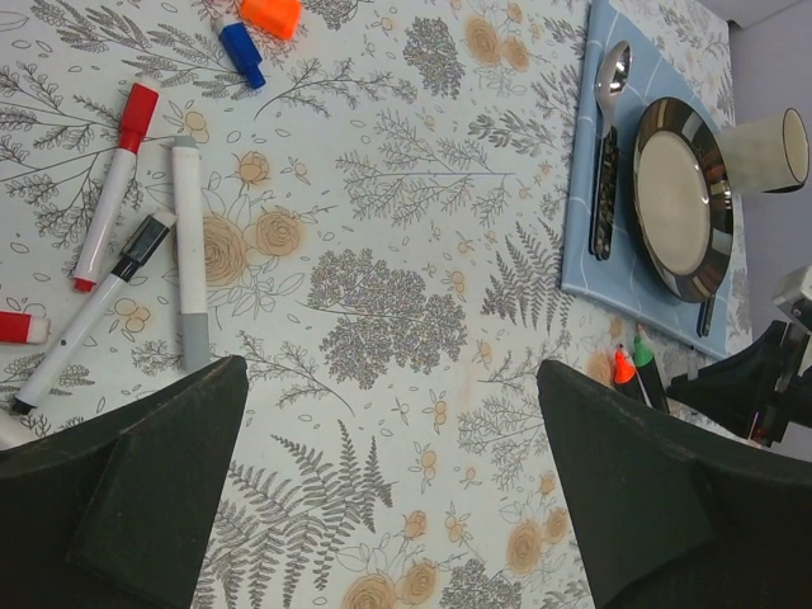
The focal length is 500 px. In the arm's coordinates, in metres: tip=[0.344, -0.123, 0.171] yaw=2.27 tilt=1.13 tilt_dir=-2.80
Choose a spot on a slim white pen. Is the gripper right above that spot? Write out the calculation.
Slim white pen: at (136, 117)
Going straight down, the gripper lands at: (227, 370)
Error right in the picture: about -0.057 m
Error up in the picture: about 0.122 m
Picture right, in the arm's axes = (cos(yaw), sin(yaw)) = (cos(2.27), sin(2.27)) = (-0.644, 0.765)
Picture up, in the arm's axes = (-sin(yaw), cos(yaw)) = (-0.765, -0.644)
Move = error right * picture right + error up * picture up = -0.057 * (-0.644, 0.765) + 0.122 * (-0.765, -0.644) = (-0.057, -0.122) m
Target = tip + move = (0.344, -0.123) + (-0.057, -0.122) = (0.287, -0.245) m
Length of the move = sqrt((-0.057)^2 + (-0.122)^2) = 0.135 m
Lined up (within 0.02 m)? 0.135 >= 0.02, so no
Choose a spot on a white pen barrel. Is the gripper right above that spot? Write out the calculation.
White pen barrel: at (108, 208)
Going straight down, the gripper lands at: (227, 370)
Error right in the picture: about -0.064 m
Error up in the picture: about 0.076 m
Picture right, in the arm's axes = (cos(yaw), sin(yaw)) = (cos(2.27), sin(2.27)) = (-0.644, 0.765)
Picture up, in the arm's axes = (-sin(yaw), cos(yaw)) = (-0.765, -0.644)
Move = error right * picture right + error up * picture up = -0.064 * (-0.644, 0.765) + 0.076 * (-0.765, -0.644) = (-0.017, -0.098) m
Target = tip + move = (0.344, -0.123) + (-0.017, -0.098) = (0.327, -0.221) m
Length of the move = sqrt((-0.017)^2 + (-0.098)^2) = 0.099 m
Lined up (within 0.02 m)? 0.099 >= 0.02, so no
